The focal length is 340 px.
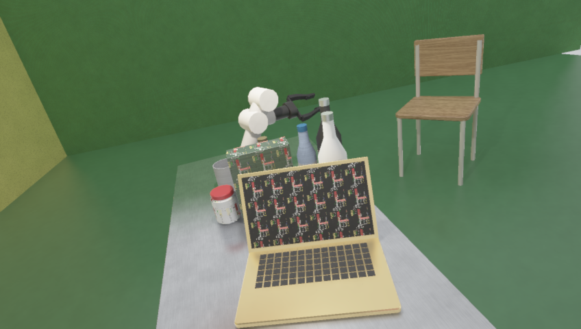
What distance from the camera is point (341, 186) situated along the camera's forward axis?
0.843 metres

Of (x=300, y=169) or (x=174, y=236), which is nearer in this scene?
(x=300, y=169)

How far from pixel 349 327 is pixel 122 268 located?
1.759m

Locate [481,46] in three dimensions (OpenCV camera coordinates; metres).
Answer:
(1.181, -0.731, 2.120)

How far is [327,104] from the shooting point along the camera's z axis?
0.976 meters

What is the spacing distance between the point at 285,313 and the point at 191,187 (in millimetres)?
756

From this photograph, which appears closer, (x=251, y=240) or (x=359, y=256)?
(x=359, y=256)

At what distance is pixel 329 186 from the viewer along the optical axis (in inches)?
33.29

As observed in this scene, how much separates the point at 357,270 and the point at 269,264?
20.7 cm

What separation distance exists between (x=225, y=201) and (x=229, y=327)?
383 mm

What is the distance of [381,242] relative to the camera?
0.838 m

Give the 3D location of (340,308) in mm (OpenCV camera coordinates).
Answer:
(98, 280, 668)

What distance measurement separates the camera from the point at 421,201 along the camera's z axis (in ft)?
6.859

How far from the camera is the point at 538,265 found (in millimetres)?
1505

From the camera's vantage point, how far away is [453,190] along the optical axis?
2138 millimetres

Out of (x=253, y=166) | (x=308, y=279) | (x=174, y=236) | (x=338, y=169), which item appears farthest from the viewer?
(x=174, y=236)

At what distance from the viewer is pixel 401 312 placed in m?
0.649

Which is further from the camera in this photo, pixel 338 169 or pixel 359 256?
pixel 338 169

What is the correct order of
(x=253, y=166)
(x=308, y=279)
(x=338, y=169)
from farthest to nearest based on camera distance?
(x=253, y=166) → (x=338, y=169) → (x=308, y=279)

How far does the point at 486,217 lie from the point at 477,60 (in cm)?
99.6

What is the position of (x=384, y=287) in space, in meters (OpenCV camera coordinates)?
(0.190, 0.250, 0.696)

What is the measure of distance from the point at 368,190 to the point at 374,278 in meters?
0.211

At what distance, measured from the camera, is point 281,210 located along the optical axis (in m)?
0.859
